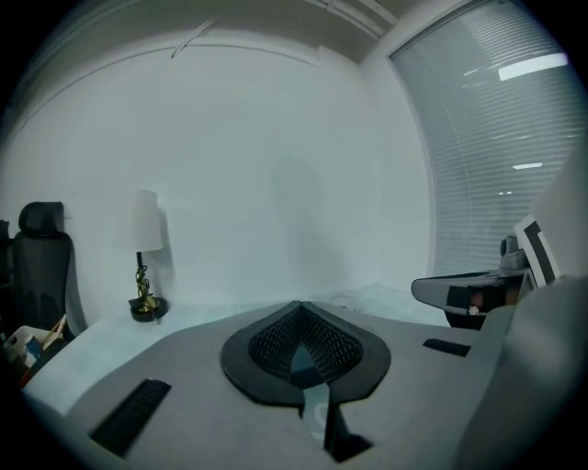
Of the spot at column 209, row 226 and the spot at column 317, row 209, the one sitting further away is the spot at column 317, row 209.
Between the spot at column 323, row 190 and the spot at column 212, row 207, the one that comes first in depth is the spot at column 212, row 207.
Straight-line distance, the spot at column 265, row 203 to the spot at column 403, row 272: 72.9 cm.
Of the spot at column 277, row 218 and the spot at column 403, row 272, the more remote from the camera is the spot at column 403, row 272.
